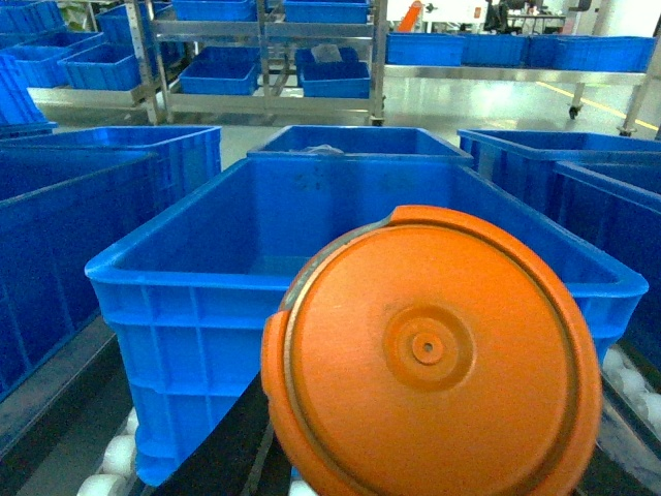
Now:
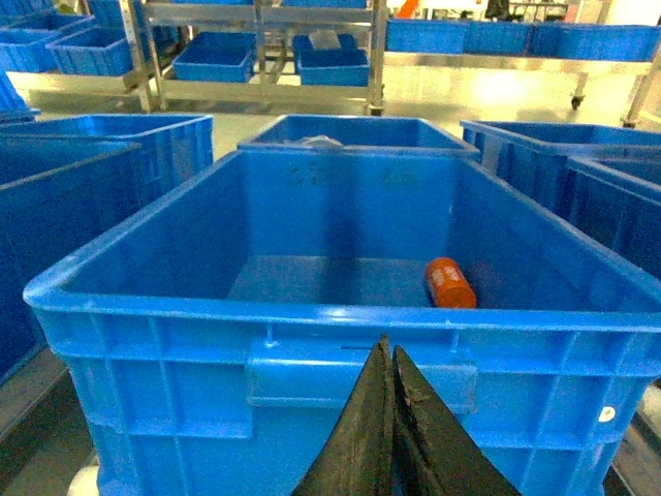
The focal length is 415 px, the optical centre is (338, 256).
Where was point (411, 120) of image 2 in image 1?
[410, 130]
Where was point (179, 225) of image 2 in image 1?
[200, 223]
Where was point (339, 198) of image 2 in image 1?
[342, 202]
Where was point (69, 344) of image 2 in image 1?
[120, 314]
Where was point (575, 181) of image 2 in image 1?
[563, 184]
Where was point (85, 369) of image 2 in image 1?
[131, 336]
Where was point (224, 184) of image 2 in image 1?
[237, 188]
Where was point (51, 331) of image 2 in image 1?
[105, 303]
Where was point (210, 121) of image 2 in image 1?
[218, 132]
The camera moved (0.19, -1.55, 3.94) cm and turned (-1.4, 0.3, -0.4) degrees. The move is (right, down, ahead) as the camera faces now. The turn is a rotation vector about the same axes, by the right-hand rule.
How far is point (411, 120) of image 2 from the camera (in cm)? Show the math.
Match in image 1: (410, 130)
Lens distortion: small
Without the rotation = (410, 130) rotated by (1.4, -0.3, 0.4) degrees = (409, 119)
Parallax in x = 409 − 411 = -2 px, too small to triangulate
Depth by eye ≈ 98.8 cm
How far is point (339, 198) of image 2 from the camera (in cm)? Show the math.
Match in image 1: (342, 202)
Lens distortion: small
Without the rotation = (342, 202) rotated by (1.4, -0.3, 0.4) degrees = (340, 192)
Parallax in y = 192 − 198 = -6 px, too small to triangulate
Depth by eye ≈ 58.6 cm
